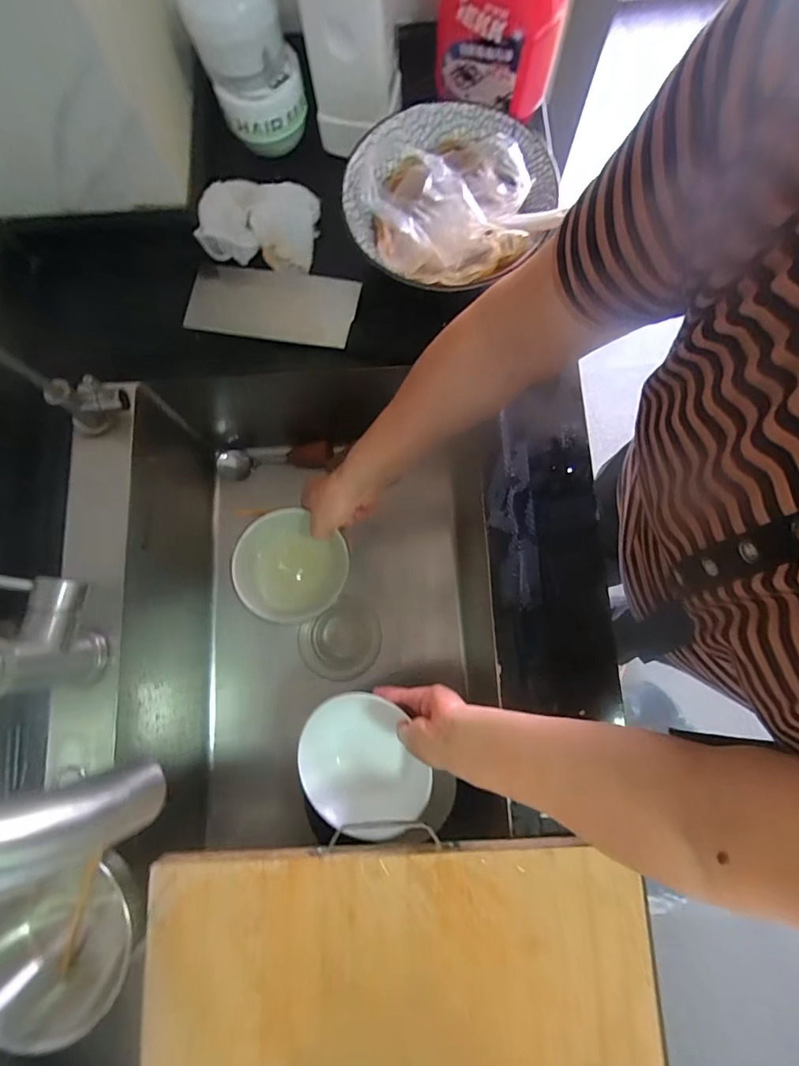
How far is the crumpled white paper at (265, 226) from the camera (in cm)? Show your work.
Opposite edges: (195, 230), (318, 230)
Physical span: about 12.8 cm
Span in pixels = 318 - 195 = 123 px
Focal length: about 460 px
Distance from the camera = focal length * physical span / span in pixels = 460 * 12.8 / 123 = 47.9 cm
